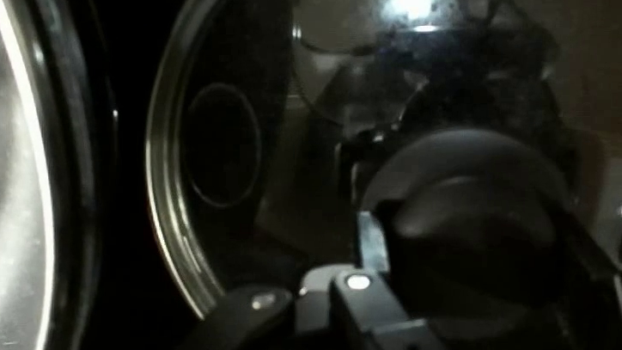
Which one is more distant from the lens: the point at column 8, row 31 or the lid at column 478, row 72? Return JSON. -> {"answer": "lid at column 478, row 72"}
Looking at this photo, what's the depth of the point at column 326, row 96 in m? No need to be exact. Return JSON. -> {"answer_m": 0.19}
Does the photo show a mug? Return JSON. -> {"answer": false}
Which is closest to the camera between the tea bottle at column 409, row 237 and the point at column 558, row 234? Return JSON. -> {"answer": null}
